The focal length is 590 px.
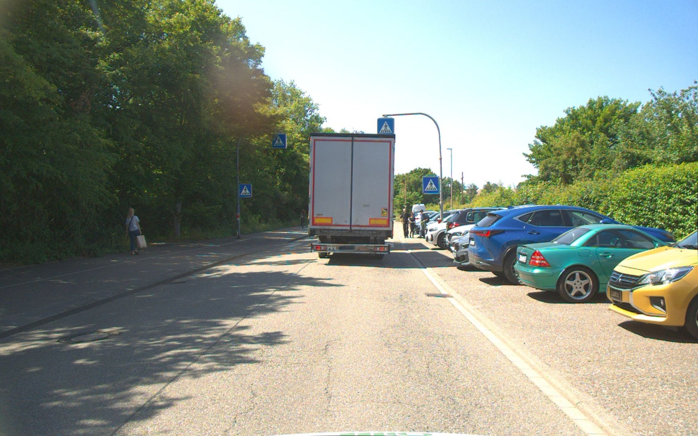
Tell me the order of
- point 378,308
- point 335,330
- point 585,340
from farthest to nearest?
point 378,308, point 335,330, point 585,340

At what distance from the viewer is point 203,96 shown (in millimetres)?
25797

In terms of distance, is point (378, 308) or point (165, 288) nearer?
point (378, 308)

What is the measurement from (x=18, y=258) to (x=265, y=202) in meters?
39.1

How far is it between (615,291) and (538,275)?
2.55 m

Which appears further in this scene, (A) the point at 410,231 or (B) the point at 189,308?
(A) the point at 410,231

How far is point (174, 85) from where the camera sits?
85.5 feet

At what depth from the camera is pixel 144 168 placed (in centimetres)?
2699

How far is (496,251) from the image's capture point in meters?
12.8

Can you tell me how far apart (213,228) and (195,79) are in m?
12.6

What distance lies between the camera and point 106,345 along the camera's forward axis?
272 inches

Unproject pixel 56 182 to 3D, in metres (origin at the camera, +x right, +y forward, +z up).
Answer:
(-8.27, 16.30, 0.85)

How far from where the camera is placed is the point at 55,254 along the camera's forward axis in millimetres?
17801

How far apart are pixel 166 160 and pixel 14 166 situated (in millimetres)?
11314

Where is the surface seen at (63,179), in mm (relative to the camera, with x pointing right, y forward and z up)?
(-8165, 16458, 930)

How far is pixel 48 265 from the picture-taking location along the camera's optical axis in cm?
1678

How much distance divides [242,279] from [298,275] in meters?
1.46

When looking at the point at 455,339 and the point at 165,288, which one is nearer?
the point at 455,339

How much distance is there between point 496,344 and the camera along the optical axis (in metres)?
7.13

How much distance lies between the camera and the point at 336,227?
63.4 feet

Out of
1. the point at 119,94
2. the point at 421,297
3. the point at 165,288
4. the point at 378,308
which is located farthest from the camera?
the point at 119,94

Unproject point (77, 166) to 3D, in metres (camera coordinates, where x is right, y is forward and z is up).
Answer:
(-7.90, 16.72, 1.31)

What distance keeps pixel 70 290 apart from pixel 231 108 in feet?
63.7
